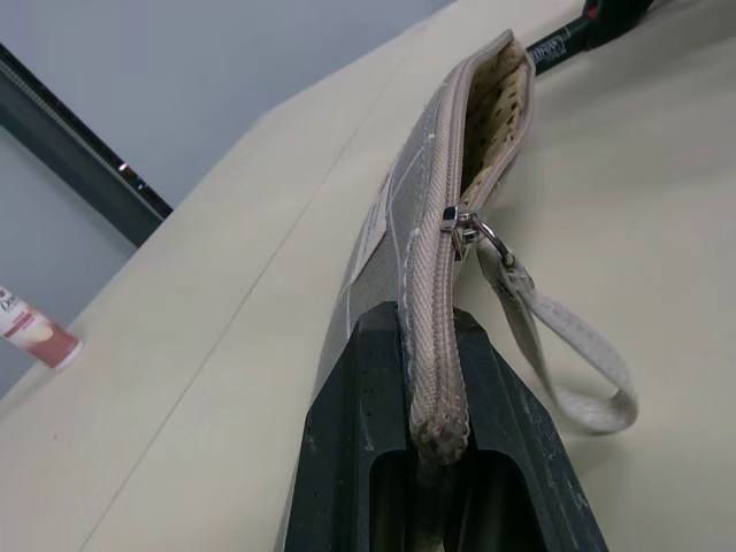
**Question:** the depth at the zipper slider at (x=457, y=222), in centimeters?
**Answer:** Looks like 8.5 cm.

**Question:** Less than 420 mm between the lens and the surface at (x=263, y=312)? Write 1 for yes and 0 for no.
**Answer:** 1

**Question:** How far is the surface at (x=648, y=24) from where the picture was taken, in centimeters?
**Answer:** Maybe 26.4 cm.

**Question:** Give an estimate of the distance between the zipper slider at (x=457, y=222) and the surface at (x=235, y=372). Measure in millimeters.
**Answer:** It's about 212 mm.

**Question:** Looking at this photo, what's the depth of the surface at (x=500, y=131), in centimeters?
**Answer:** Around 14.0 cm.

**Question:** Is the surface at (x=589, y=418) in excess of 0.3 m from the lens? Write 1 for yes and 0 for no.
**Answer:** 0

